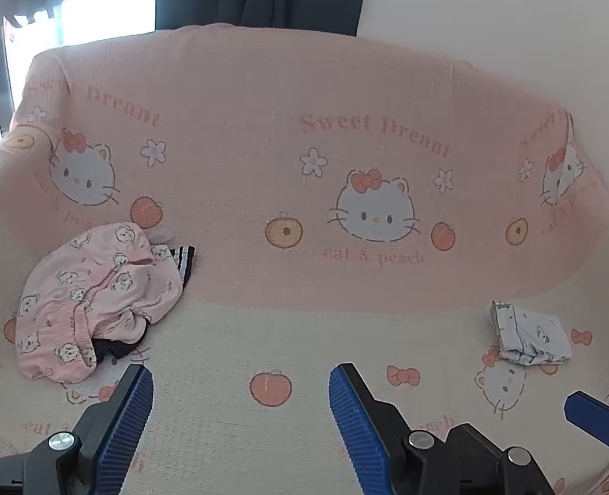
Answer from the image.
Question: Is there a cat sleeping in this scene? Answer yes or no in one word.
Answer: No

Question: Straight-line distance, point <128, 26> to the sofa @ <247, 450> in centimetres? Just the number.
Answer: 86.3

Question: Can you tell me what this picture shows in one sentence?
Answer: Dark gripper jaws with blue ridged pads are in front of a sofa draped in a pink and cream cartoon-cat cover, with a crumpled pink patterned cloth on the left and a small folded white cloth on the right.

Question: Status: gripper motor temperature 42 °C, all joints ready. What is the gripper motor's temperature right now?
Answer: The gripper motor is at 42 °C.

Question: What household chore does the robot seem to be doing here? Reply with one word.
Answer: Laundry

